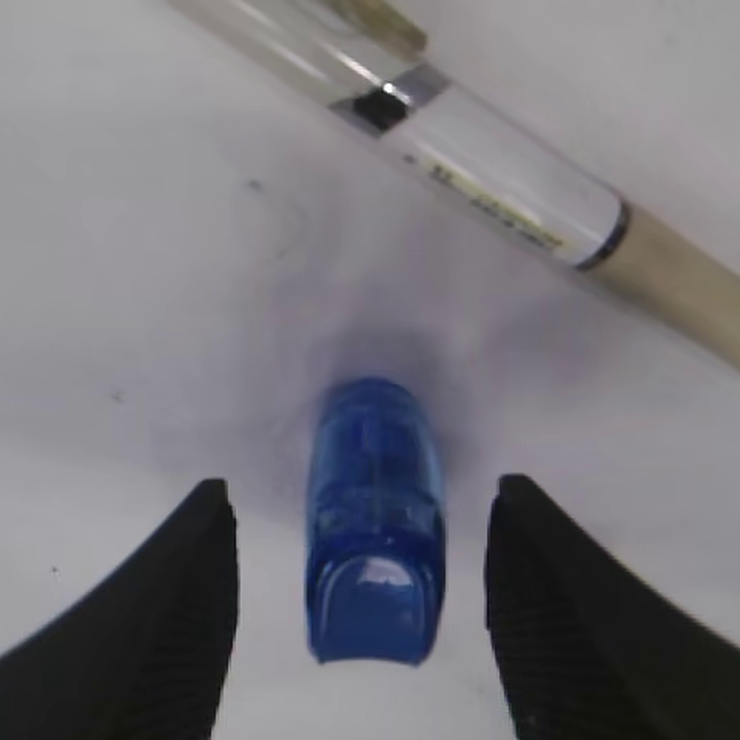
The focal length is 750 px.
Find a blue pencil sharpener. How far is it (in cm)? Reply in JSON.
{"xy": [373, 518], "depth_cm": 9.9}
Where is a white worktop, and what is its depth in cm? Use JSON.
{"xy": [54, 232], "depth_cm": 11.5}
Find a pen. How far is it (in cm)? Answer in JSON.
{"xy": [549, 218], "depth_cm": 10.4}
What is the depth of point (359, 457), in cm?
10.8
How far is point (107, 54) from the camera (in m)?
0.10
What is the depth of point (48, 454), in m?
0.13
